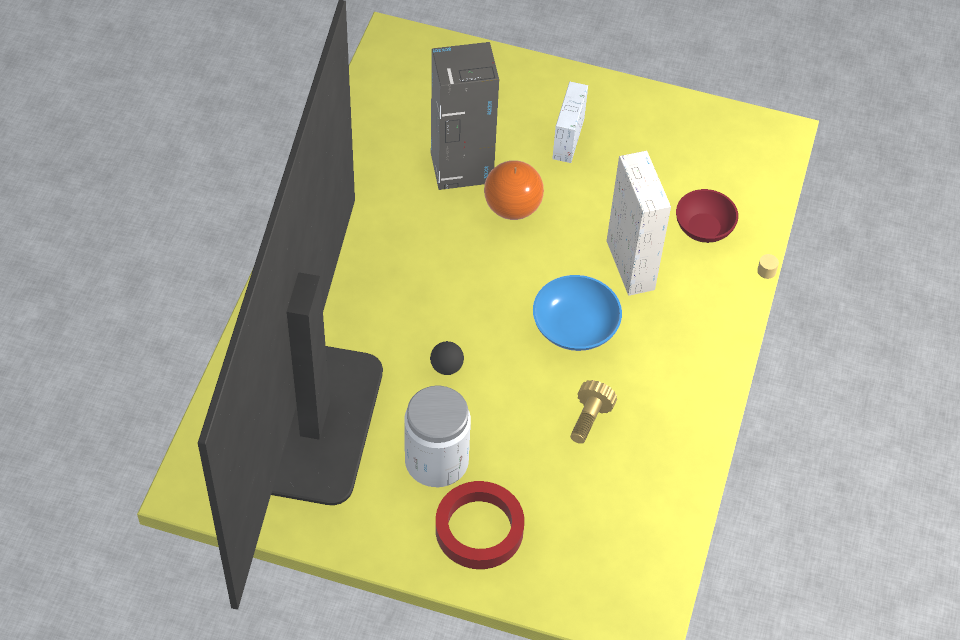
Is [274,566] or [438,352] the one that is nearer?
[438,352]

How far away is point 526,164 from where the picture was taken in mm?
2346

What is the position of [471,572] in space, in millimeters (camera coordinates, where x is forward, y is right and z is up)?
(2079, -10, -298)

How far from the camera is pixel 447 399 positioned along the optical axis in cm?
207.2

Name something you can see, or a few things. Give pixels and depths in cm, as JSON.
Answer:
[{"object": "bowl", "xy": [577, 312], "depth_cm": 229.0}, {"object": "box", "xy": [638, 222], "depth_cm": 219.1}]

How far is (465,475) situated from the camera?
7.063 ft

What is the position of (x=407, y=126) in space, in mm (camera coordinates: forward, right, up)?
(2465, -102, 271)

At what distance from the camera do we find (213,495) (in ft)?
5.721

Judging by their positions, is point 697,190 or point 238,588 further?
point 697,190

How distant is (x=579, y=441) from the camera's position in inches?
85.08

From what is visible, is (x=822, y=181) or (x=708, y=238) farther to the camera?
(x=822, y=181)

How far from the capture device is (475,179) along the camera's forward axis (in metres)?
2.397

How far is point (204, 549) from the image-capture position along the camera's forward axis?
2898 mm

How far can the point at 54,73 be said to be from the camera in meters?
3.475

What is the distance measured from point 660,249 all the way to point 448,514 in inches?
17.46

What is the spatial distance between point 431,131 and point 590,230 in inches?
10.04

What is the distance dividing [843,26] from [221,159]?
1.299 m

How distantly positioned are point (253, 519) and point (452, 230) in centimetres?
57.1
